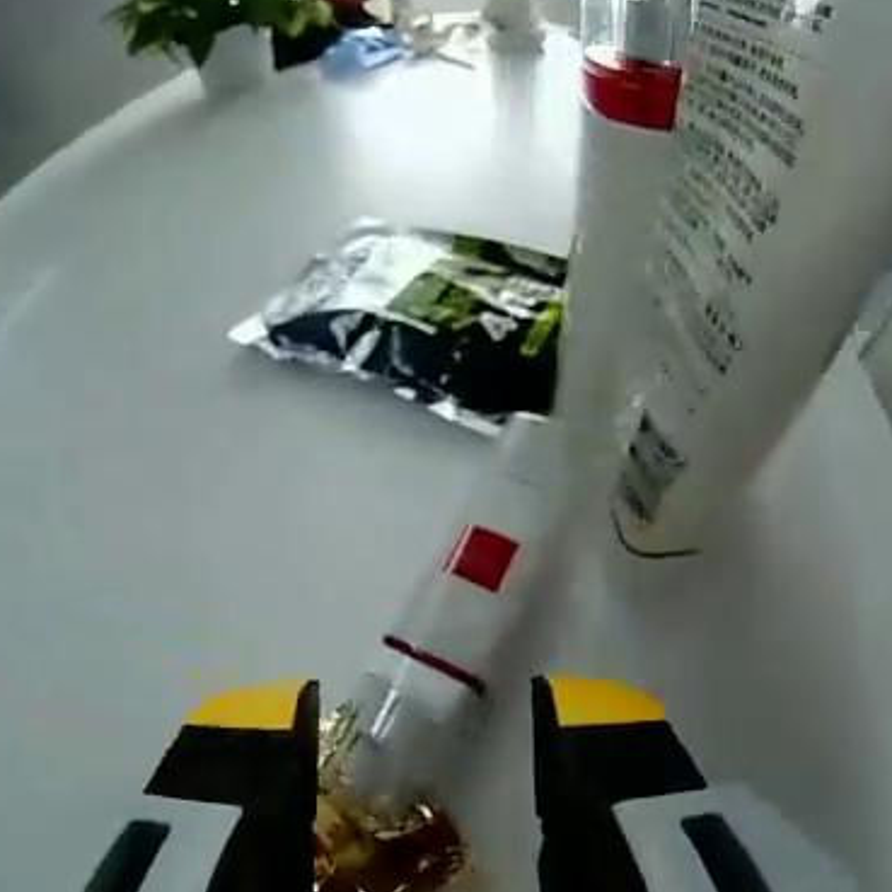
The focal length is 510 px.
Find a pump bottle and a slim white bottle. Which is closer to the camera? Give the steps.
Pump bottle: pixel (617, 206), depth ~ 9.4 cm
Slim white bottle: pixel (482, 569), depth ~ 12.5 cm
Depths: 9.4 < 12.5
Closer: pump bottle
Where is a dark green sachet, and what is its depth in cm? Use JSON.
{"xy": [429, 315], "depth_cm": 22.1}
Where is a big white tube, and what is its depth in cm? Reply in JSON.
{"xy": [791, 182], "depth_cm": 4.3}
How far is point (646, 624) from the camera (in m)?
0.138
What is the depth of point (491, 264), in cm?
24.0
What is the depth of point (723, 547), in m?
0.147
